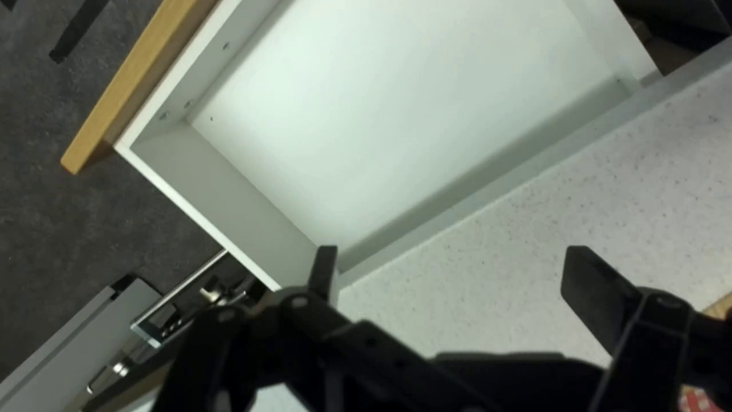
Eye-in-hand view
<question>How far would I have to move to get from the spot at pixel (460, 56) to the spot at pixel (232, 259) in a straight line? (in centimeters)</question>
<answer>59.0 cm</answer>
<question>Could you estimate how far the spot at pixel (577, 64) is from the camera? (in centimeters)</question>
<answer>36.2 cm</answer>
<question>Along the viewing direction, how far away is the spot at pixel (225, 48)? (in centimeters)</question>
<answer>38.9 cm</answer>
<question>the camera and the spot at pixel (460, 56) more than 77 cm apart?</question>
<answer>nope</answer>
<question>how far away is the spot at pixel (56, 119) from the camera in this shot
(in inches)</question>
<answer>55.3 in</answer>
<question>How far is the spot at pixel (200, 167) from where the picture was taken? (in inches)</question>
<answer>18.0 in</answer>
